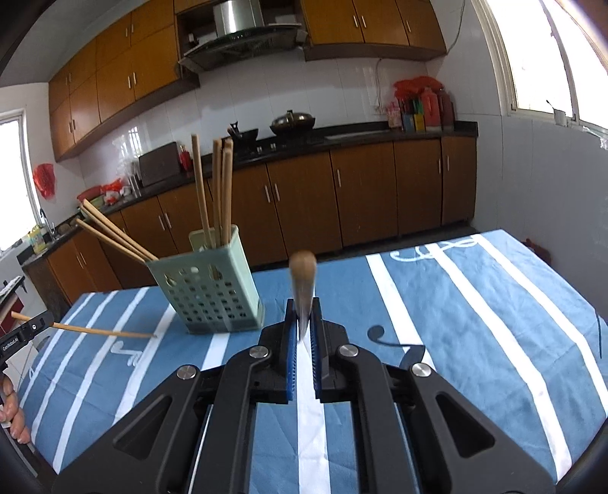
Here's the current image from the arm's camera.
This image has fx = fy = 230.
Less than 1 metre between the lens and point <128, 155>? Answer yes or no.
No.
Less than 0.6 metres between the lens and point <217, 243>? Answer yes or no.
Yes.
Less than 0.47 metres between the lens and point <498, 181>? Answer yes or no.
No.
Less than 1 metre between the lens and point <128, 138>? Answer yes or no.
No.
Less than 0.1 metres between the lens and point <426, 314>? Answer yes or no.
No.
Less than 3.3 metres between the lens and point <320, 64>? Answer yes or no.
Yes.
